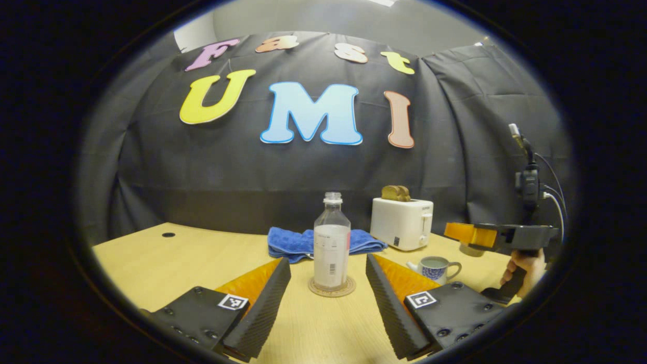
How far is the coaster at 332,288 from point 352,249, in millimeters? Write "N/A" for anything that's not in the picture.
196
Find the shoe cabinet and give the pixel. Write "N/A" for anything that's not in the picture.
N/A
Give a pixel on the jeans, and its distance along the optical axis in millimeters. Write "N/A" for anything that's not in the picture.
N/A
